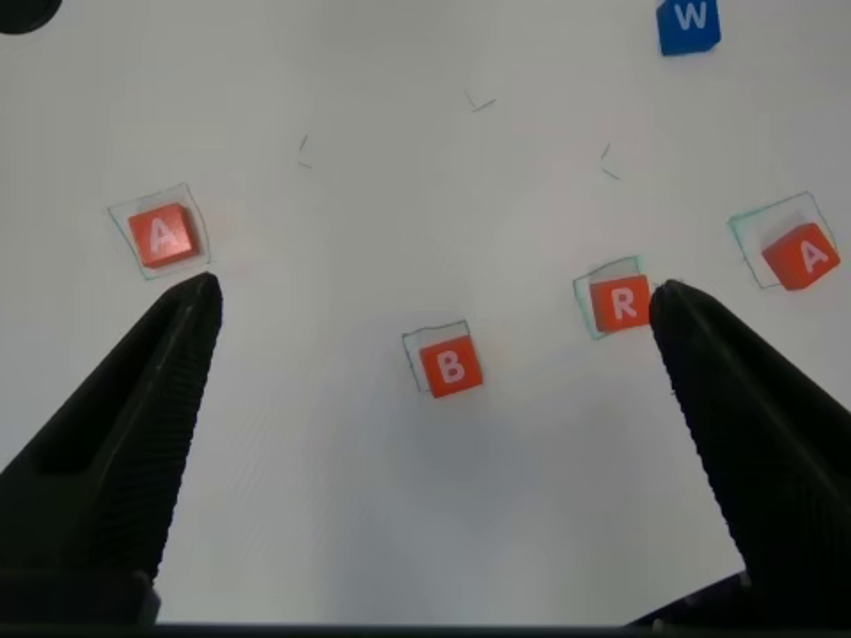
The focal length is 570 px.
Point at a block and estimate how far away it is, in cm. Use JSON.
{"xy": [800, 256], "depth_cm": 33.9}
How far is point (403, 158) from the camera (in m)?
0.344
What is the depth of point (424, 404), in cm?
34.2
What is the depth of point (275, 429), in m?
0.338
